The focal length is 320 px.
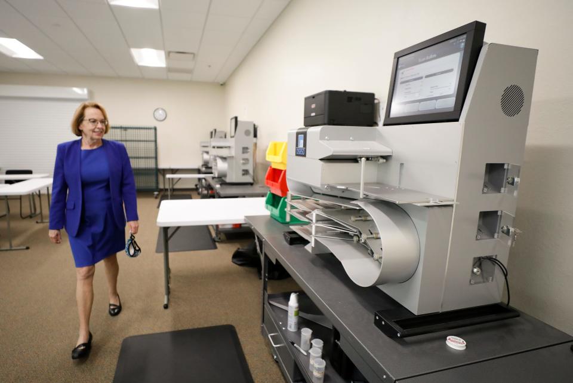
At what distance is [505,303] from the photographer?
127 centimetres

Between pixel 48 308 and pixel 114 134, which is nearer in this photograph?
pixel 48 308

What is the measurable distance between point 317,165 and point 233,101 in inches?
245

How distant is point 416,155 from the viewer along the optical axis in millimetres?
1162

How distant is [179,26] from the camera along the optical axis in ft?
14.1

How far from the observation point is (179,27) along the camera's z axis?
434 centimetres

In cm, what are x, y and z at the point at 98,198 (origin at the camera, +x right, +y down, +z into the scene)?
(-121, 4, 204)

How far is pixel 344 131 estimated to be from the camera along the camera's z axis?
4.46ft

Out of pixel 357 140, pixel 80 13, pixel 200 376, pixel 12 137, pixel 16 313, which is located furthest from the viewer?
pixel 12 137

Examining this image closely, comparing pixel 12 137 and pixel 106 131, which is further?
pixel 12 137

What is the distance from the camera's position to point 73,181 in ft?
6.45

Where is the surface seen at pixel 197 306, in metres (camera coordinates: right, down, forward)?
(-0.73, 0.94, 2.61)

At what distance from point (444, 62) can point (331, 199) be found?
0.68m

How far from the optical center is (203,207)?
2826mm

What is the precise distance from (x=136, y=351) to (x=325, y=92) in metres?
1.97

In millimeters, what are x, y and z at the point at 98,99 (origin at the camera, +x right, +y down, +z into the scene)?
(-4608, -2257, 7809)

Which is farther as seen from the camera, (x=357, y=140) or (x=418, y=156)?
(x=357, y=140)

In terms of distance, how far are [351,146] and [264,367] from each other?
57.9 inches

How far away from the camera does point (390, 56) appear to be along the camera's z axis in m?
2.06

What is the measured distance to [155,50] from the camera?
18.1 feet

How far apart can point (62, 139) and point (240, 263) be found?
6.91 metres

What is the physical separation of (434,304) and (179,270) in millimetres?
2786

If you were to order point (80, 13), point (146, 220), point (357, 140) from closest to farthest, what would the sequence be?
point (357, 140), point (80, 13), point (146, 220)
